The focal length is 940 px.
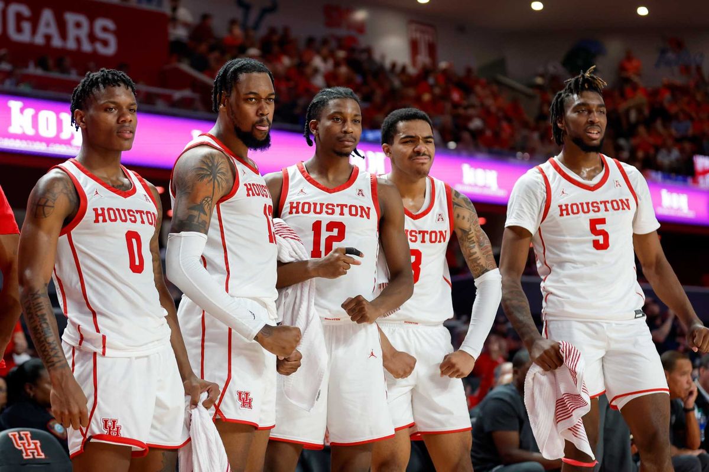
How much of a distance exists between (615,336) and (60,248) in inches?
108

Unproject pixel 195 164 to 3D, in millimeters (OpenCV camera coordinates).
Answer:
(-635, -285, 3756)

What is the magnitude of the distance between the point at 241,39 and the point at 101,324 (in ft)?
47.6

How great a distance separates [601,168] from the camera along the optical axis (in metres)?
5.01

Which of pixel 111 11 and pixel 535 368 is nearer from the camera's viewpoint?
pixel 535 368

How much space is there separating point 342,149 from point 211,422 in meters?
1.48

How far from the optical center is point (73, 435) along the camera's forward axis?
3.32m

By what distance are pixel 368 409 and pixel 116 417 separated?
125cm

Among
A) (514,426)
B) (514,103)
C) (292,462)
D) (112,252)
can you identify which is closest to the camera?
(112,252)

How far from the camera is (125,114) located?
3600mm

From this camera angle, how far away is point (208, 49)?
1606 centimetres

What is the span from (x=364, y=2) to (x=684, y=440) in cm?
1682

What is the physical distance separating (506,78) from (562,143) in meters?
19.0

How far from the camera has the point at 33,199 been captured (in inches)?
132

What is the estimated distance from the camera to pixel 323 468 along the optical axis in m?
5.93

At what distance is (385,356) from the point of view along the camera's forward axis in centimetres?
444

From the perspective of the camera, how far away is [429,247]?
15.6 feet

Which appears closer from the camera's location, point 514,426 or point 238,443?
point 238,443

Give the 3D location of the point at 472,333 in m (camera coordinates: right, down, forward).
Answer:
(0.59, 0.48, 4.68)

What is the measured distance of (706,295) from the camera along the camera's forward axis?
15.5m

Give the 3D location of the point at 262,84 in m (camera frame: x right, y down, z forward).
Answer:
(-0.39, -0.65, 4.00)

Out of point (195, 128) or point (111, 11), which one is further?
point (111, 11)

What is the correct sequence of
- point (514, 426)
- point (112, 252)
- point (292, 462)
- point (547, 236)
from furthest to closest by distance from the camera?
point (514, 426)
point (547, 236)
point (292, 462)
point (112, 252)
